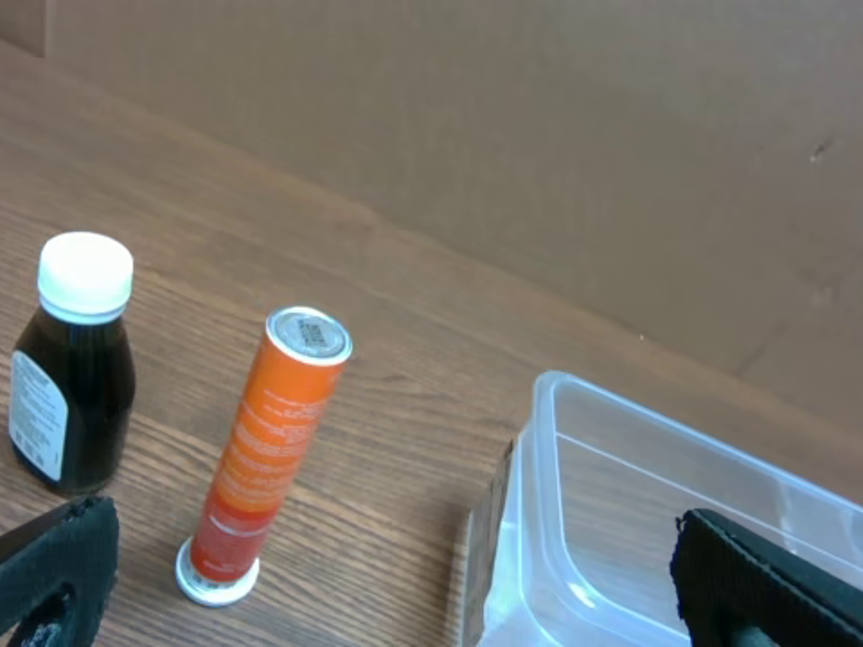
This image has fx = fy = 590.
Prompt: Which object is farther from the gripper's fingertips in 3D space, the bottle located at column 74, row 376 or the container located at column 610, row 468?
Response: container

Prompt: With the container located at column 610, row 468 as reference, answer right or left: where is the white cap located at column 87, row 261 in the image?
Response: left

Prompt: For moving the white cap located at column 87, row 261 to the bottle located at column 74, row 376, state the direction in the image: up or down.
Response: down

